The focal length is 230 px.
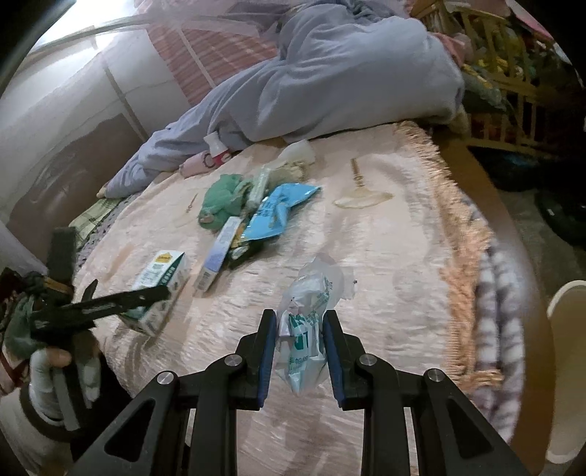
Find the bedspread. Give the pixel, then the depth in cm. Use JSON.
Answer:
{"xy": [385, 256], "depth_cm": 18.0}

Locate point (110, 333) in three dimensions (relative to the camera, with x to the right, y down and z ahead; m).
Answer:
(-0.321, 0.129, 0.280)

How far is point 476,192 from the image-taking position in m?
0.191

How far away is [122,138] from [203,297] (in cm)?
202.2

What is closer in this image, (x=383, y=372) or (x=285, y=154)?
(x=383, y=372)

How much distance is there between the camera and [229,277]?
249 mm

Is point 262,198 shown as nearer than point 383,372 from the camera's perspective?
No

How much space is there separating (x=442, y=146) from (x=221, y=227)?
36.2 centimetres

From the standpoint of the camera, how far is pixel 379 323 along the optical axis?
14.4cm

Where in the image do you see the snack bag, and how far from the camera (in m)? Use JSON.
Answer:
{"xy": [278, 209], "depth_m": 0.249}

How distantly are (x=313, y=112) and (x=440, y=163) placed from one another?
208mm

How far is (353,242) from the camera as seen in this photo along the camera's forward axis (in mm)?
206

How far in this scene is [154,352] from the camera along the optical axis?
8.33 inches

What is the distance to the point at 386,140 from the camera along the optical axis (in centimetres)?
27.7

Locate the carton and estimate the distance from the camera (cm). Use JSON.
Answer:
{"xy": [161, 278], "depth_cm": 22.2}

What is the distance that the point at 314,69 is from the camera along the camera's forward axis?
25.3 centimetres

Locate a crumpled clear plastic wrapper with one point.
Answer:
(308, 330)

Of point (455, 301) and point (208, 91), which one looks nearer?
point (455, 301)

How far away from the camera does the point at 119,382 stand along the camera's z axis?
0.668ft

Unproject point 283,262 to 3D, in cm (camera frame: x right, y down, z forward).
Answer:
(-1.1, 0.4, 23.1)

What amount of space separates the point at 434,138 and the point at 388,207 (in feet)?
0.679
